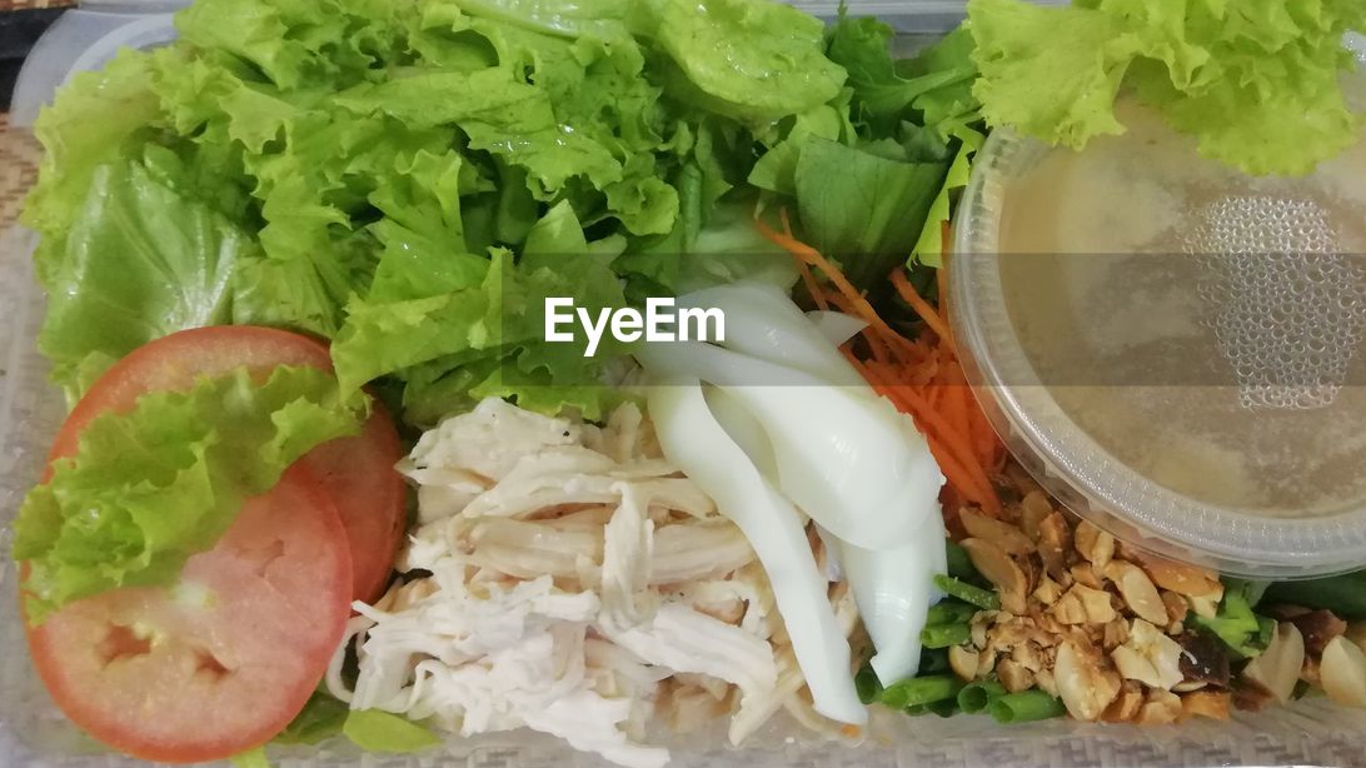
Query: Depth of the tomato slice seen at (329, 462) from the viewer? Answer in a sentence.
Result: Relative to the camera, the tomato slice seen at (329, 462) sits at a depth of 211 mm.
